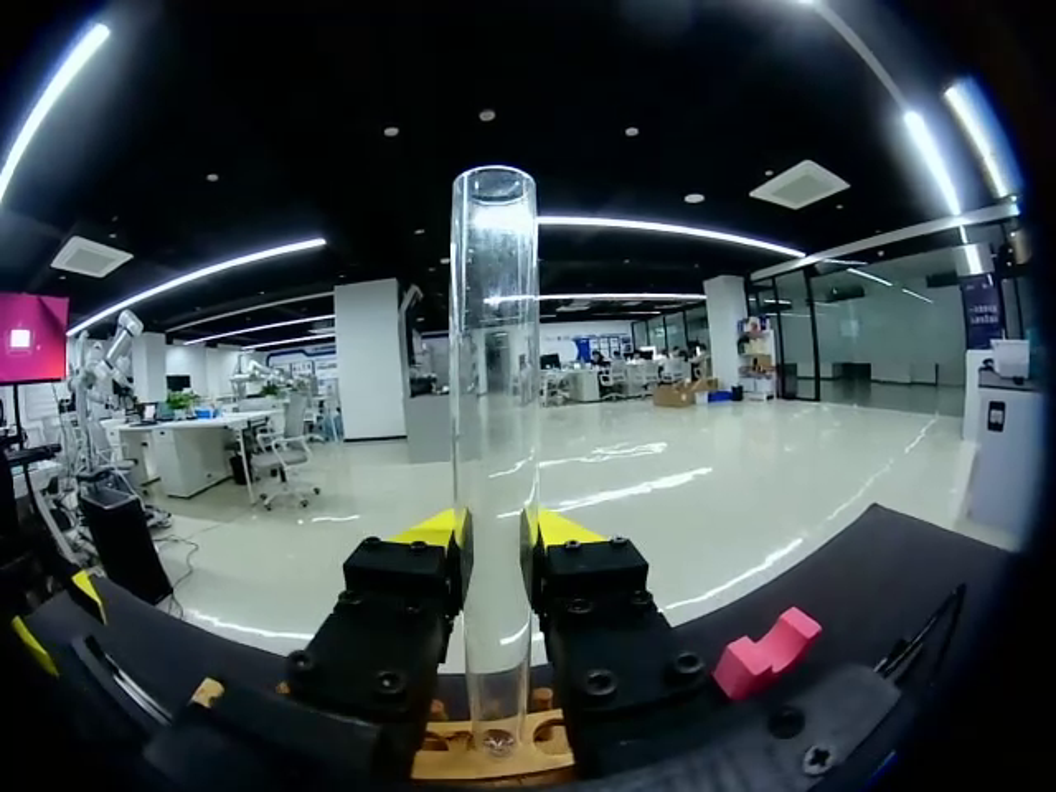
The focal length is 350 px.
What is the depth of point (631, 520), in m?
2.023
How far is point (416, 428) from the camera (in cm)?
362.8
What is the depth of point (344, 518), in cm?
217.9
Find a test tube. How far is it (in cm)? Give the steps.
Pixel: (492, 213)
Edges: (452, 461), (537, 461)
Size in the image = 537 - 452 = 85 px
Real size ≈ 2.2 cm
Distance from the camera = focal length × real size / size in the image = 350 × 2.2 / 85 = 9.1 cm
